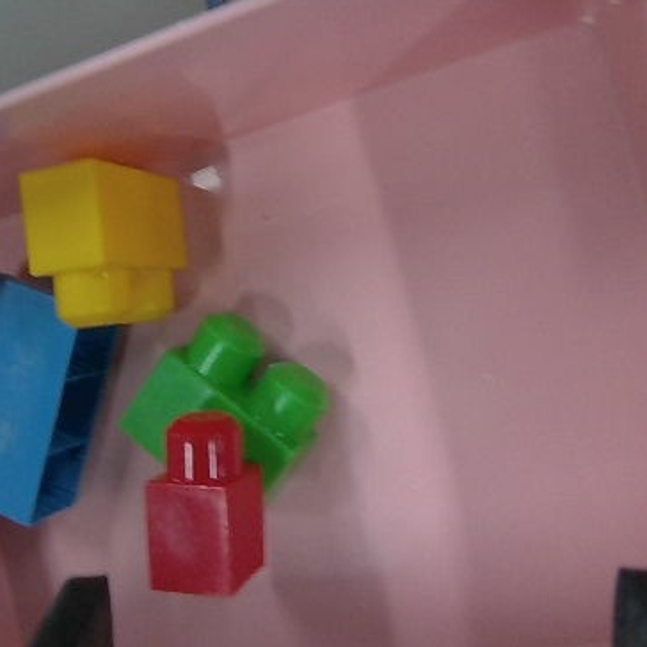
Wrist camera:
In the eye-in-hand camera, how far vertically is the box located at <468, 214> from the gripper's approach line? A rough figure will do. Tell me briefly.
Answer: Roughly 70 mm up.
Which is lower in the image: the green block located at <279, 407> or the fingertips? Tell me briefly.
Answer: In the image, the fingertips appear lower than the green block located at <279, 407>.
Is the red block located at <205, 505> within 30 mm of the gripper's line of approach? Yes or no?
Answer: No.
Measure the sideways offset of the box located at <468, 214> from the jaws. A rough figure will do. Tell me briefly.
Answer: Roughly 51 mm to the right.
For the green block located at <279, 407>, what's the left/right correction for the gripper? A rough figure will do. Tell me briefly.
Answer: My estimate is 19 mm to the left.
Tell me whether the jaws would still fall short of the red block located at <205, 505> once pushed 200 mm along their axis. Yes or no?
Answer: No.
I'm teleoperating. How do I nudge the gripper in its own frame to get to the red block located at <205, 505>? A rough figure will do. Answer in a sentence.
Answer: Move 43 mm to the left, 26 mm down and 113 mm forward.
